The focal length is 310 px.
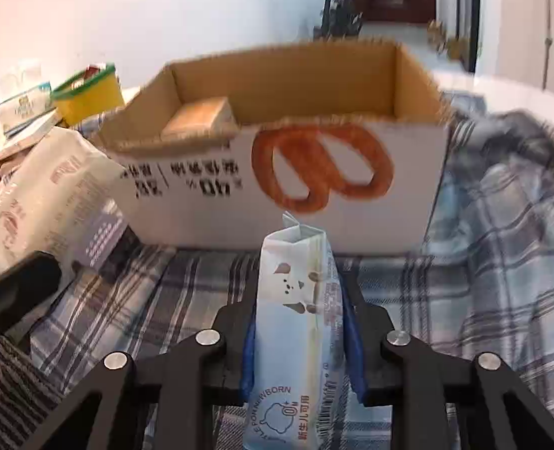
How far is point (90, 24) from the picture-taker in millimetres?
626

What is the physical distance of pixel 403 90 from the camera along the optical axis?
7.89 inches

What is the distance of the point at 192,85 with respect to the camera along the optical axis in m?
0.26

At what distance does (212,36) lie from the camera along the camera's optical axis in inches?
45.61

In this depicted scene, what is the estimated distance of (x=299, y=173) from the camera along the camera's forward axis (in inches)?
5.90

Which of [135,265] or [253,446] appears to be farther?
[135,265]

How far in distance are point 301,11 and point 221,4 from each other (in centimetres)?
116.9

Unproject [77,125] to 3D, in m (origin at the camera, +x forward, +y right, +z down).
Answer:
(0.345, -0.278, -0.129)

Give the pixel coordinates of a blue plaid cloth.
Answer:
[549,257]

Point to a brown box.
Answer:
(198,116)

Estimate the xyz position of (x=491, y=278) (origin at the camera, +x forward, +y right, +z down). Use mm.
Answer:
(137, 116, 32)

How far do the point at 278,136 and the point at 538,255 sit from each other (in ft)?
0.53

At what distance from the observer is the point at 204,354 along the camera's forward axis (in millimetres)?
75

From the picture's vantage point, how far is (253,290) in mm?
103

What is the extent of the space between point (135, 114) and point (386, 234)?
0.20m

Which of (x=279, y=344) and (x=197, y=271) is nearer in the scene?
(x=279, y=344)

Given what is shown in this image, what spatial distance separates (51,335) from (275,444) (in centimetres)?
20.7

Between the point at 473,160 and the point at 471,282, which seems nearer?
the point at 471,282

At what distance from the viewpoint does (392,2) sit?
2.91 meters
